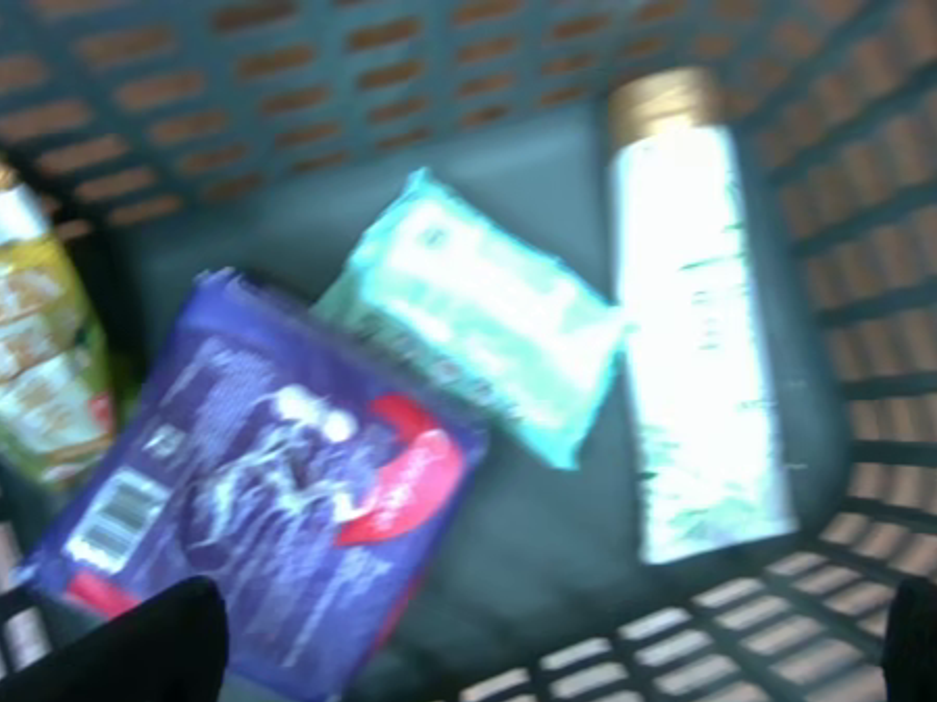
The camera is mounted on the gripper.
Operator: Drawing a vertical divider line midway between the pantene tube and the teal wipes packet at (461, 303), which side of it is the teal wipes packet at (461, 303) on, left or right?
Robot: left
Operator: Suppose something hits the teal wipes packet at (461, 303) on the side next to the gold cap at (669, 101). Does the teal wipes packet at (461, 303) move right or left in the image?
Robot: left
